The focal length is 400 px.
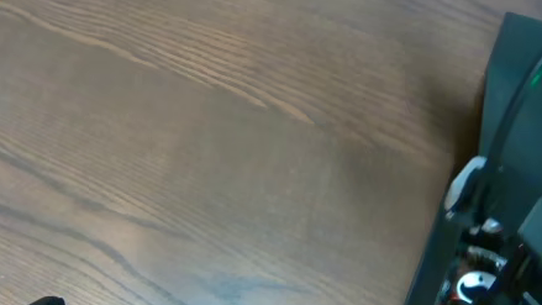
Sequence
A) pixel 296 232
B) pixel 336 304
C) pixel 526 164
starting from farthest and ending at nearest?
pixel 296 232, pixel 336 304, pixel 526 164

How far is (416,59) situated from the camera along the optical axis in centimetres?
50.8

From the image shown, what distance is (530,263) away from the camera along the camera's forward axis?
0.840 feet

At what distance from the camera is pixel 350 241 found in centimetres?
44.4

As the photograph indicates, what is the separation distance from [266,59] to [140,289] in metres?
0.32

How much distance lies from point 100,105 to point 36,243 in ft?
0.63

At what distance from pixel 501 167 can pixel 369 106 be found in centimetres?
21.7

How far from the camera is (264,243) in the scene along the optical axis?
449 mm

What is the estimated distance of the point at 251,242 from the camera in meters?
0.45

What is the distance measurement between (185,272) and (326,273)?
15.8cm

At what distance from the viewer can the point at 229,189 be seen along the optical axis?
18.57 inches

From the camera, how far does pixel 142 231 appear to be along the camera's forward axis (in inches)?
18.19

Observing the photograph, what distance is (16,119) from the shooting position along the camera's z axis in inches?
20.55

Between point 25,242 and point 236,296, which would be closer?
point 236,296

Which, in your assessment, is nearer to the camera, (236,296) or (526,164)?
(526,164)

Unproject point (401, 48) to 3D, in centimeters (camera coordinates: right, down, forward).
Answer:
(16.1, -12.8, 51.4)

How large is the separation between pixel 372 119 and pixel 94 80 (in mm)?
364

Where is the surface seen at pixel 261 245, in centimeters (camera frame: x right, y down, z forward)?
(-1.2, 10.5, 44.9)

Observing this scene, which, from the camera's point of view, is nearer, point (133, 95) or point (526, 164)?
point (526, 164)

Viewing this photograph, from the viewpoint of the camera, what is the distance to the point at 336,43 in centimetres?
52.3

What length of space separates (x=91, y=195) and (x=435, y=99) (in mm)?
431

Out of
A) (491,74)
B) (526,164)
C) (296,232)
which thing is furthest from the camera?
(491,74)

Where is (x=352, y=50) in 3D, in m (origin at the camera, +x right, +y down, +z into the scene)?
(0.101, -0.128, 0.518)
